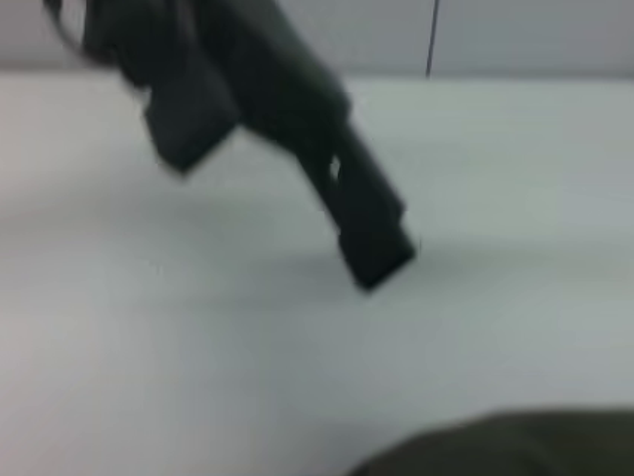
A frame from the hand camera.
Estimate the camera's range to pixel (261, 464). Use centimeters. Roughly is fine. roughly 37 cm
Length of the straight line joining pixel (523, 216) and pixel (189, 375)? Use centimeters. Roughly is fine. roughly 25 cm
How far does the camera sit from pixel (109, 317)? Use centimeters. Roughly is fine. roughly 45 cm
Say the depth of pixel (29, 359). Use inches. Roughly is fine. roughly 17 in
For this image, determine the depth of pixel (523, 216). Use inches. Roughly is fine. roughly 22 in
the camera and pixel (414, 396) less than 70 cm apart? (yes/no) yes
